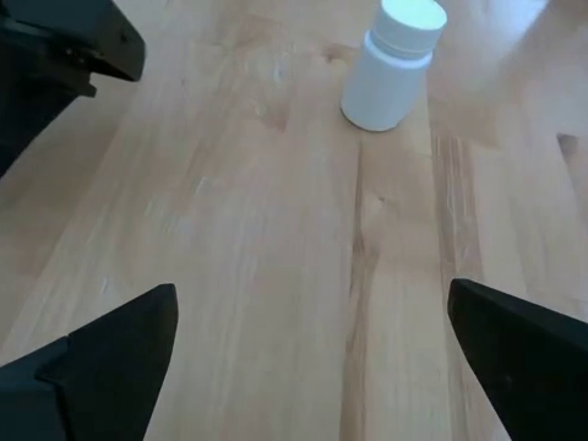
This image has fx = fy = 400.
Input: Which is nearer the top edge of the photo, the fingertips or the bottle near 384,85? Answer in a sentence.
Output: The bottle near 384,85 is nearer the top of the photo than the fingertips.
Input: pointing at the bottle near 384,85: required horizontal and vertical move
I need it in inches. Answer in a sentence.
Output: 2.0 in to the right and 2.1 in up should do it.
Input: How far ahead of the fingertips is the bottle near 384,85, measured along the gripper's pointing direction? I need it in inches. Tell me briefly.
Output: The bottle near 384,85: 5.6 in.
